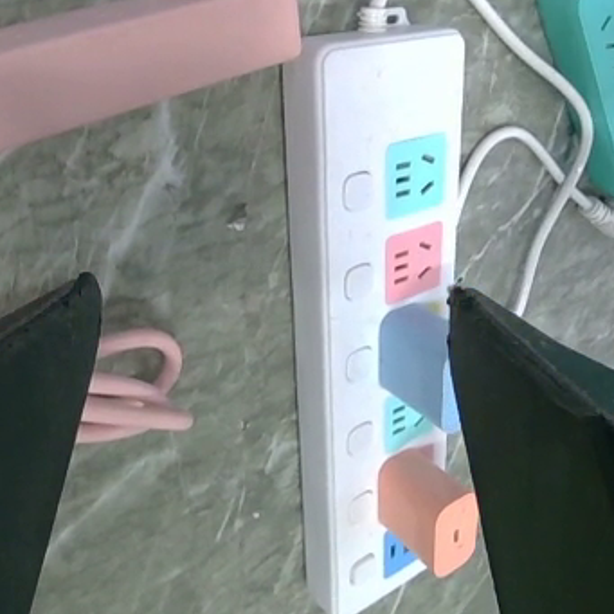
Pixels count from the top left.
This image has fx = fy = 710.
Which gripper side, right or left, should face the plug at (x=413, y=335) for a sideways push, as the camera sees it?
right
Which side should I shove the plug from, left or right, so it slides out of the frame across the closer side edge?
left
